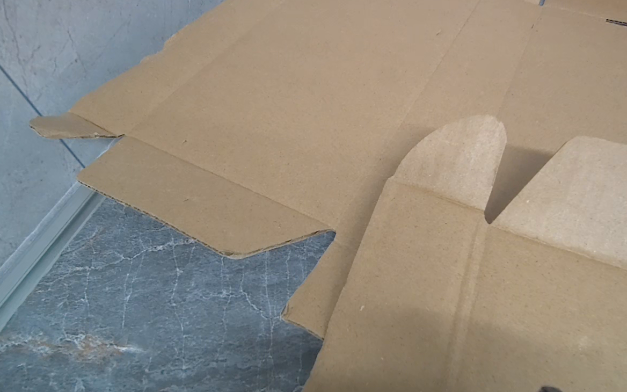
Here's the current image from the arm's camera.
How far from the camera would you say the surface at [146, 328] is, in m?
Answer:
Its depth is about 0.170 metres.
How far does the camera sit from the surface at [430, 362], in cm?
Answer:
About 13.8 centimetres.
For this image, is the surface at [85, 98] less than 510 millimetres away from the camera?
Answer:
Yes
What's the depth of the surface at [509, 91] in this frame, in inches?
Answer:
About 9.1 inches from the camera.
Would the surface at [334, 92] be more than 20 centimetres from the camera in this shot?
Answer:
Yes
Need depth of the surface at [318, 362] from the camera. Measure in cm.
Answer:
I'd estimate 13.9 centimetres.
